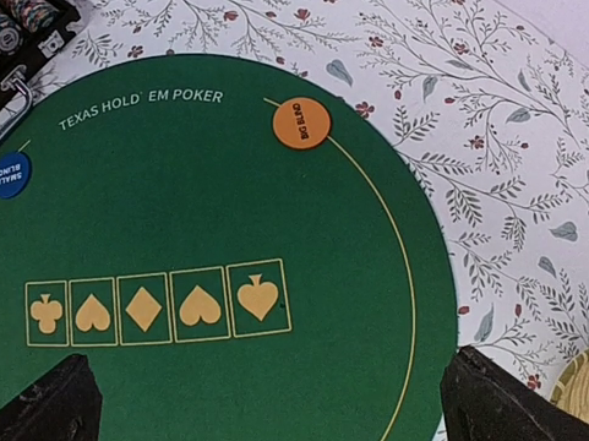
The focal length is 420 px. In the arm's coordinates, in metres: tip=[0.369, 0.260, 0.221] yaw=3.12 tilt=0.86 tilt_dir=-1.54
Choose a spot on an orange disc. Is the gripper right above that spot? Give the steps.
Orange disc: at (303, 120)
Going straight down, the gripper lands at: (287, 355)
Error right in the picture ≈ 0.020 m
Error up in the picture ≈ 0.190 m
Picture right, in the arm's axes = (cos(yaw), sin(yaw)) = (cos(3.12), sin(3.12)) = (-1.000, 0.022)
Picture up, in the arm's axes = (-sin(yaw), cos(yaw)) = (-0.022, -1.000)
Move = error right × picture right + error up × picture up = 0.020 × (-1.000, 0.022) + 0.190 × (-0.022, -1.000) = (-0.024, -0.190) m
Goal = tip + move = (0.369, 0.260) + (-0.024, -0.190) = (0.345, 0.070) m
Distance to move = √((-0.024)² + (-0.190)²) = 0.192 m
Lined up (within 0.02 m)? 0.192 ≥ 0.02, so no
